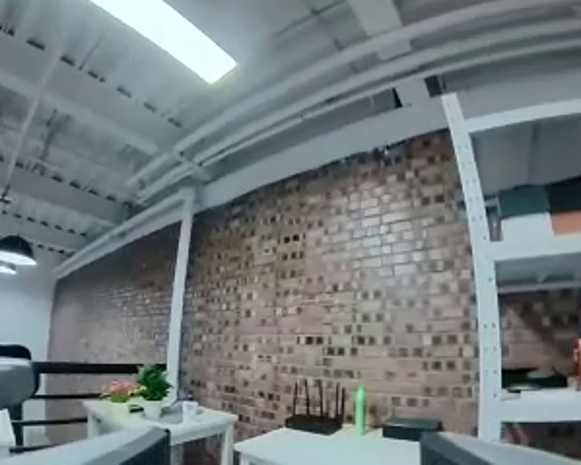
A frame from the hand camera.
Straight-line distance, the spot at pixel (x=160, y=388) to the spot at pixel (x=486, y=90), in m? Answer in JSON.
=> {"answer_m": 2.36}
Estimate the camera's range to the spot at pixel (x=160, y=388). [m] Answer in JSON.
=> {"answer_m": 1.25}
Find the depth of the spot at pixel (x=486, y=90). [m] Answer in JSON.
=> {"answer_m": 1.42}
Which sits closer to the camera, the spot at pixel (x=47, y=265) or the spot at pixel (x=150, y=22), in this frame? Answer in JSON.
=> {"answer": "spot at pixel (x=150, y=22)"}
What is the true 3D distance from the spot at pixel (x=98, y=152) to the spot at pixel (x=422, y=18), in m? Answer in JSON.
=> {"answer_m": 2.77}
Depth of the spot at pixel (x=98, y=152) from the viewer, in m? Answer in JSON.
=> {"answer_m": 2.48}
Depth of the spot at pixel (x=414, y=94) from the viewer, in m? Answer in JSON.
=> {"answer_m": 1.61}
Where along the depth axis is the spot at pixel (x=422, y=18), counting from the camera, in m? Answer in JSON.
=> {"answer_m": 1.45}
